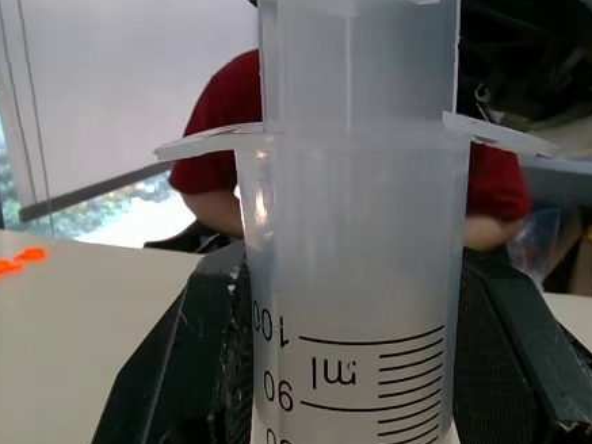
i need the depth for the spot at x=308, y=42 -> 7.6 cm
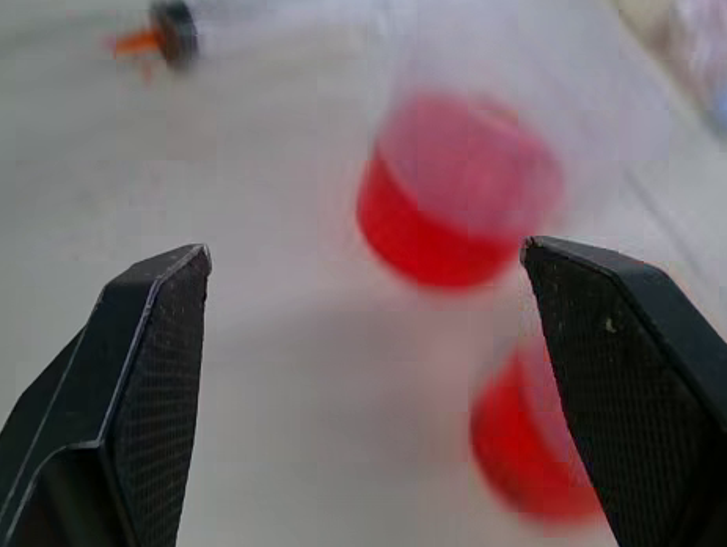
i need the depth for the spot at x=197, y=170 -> 28.4 cm
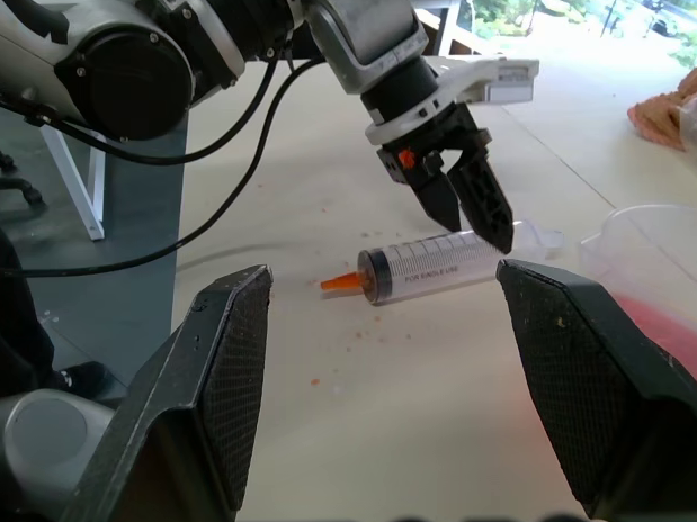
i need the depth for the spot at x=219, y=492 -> 6.6 cm
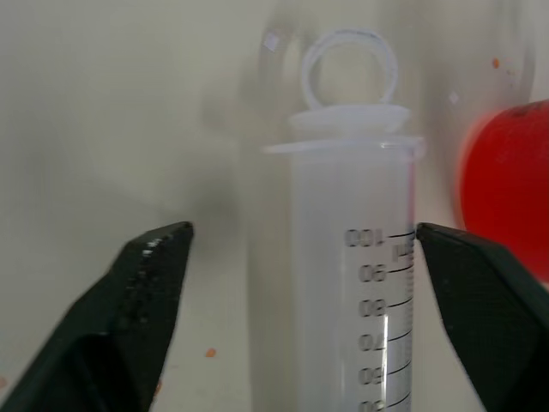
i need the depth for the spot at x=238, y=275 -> 11.0 cm
